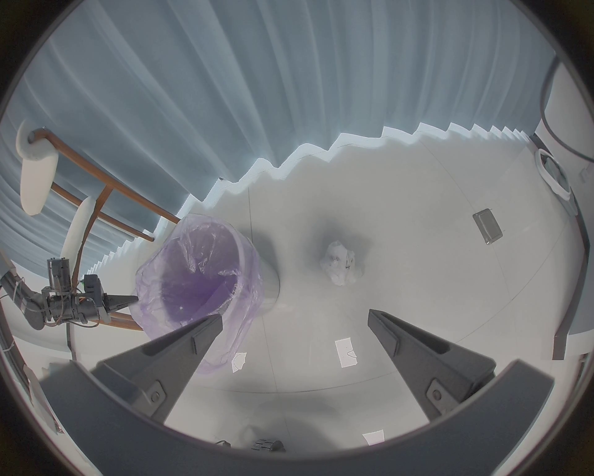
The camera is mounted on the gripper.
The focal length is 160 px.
[request] is point x=401, y=148 closer than 31 centimetres to the camera
[reply] No
[request] Determine the distance from point x=441, y=213 to point x=266, y=186. Report lengths in cm.
[reply] Roughly 65.5 centimetres in a straight line.
[request] How far is point x=350, y=107 beyond point x=363, y=296 as seen from the camera, in cm?
[reply] 9.4 centimetres farther.
[request] Distance of point x=374, y=131 from the lens, in cm?
[reply] The depth is 54.3 centimetres.
